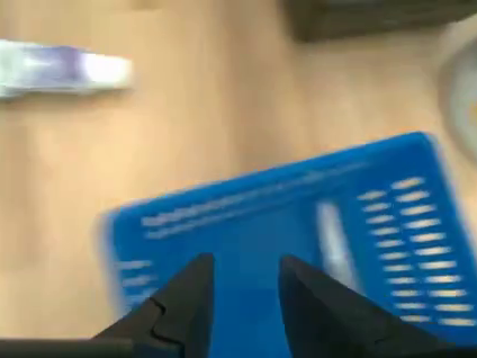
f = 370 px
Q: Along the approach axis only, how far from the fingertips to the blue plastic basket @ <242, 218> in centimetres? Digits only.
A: 8.8
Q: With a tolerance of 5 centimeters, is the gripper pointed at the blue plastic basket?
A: Yes.
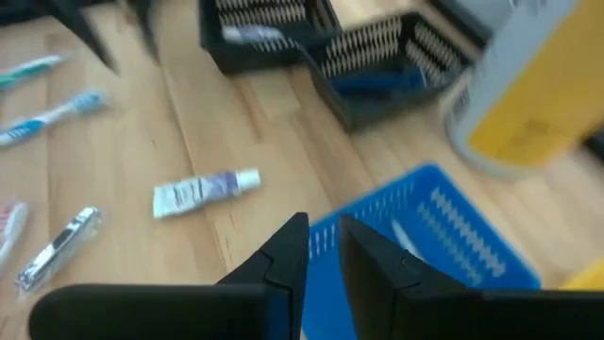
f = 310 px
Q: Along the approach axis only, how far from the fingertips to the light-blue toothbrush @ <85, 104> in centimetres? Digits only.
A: 25.5
